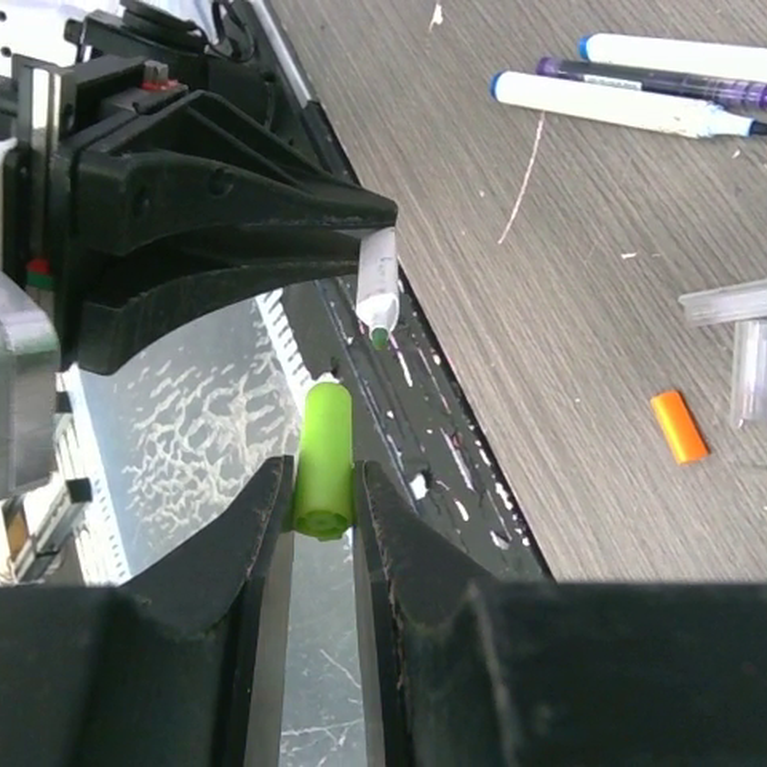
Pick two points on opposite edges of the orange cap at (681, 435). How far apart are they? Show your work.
Physical span: about 3.1 cm
Opposite edges: (661, 393), (694, 460)
Apparent span = sqrt((694 - 661)^2 + (460 - 393)^2) = 75 px
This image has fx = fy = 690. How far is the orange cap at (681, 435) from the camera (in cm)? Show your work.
Depth = focal length * physical span / apparent span = 690 * 3.1 / 75 = 28.5 cm
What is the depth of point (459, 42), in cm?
38.3
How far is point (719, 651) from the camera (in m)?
0.032
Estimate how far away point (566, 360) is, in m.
0.339
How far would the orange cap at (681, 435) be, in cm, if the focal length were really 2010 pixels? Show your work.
Depth = focal length * physical span / apparent span = 2010 * 3.1 / 75 = 83.1 cm
